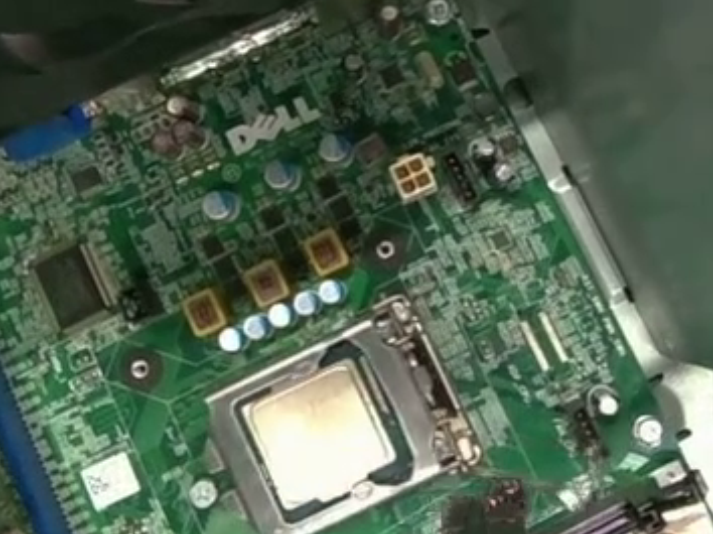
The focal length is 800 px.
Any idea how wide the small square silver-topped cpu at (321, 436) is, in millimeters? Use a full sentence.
The real-world width of the small square silver-topped cpu at (321, 436) is close to 33 millimeters.
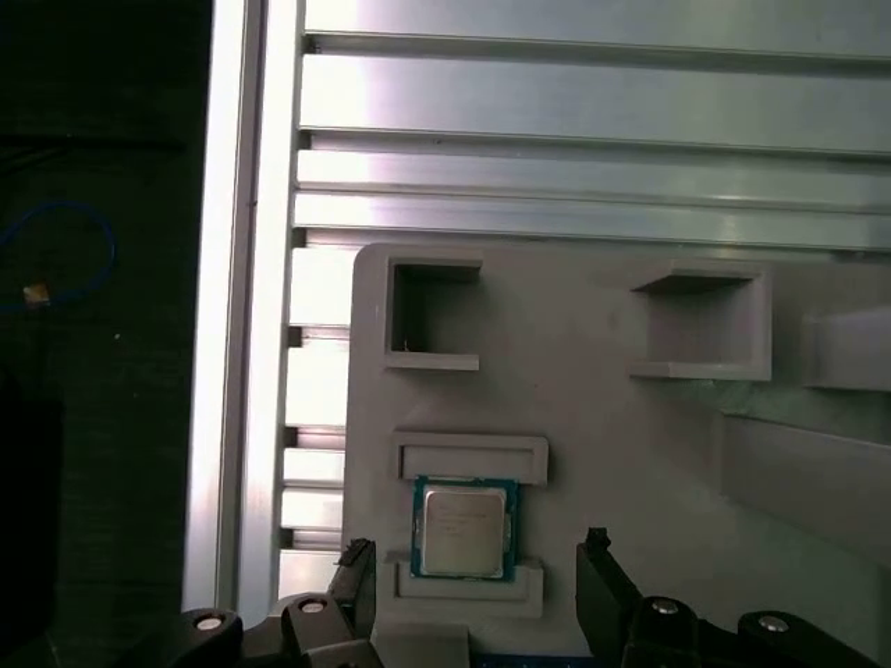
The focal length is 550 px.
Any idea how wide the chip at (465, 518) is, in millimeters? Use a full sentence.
The real-world width of the chip at (465, 518) is close to 37 millimeters.
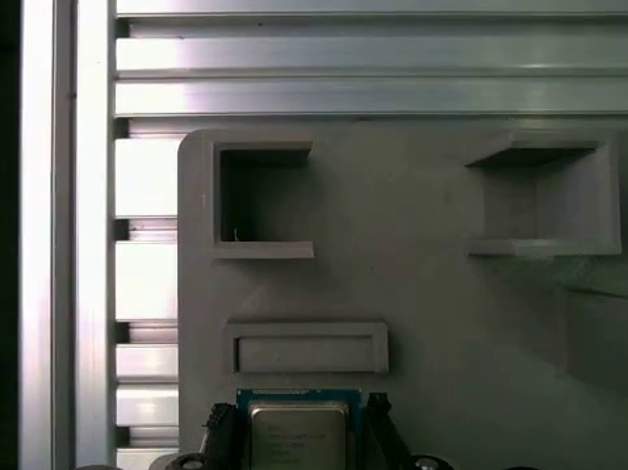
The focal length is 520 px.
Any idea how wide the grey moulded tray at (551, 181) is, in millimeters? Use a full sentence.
The real-world width of the grey moulded tray at (551, 181) is close to 46 millimeters.
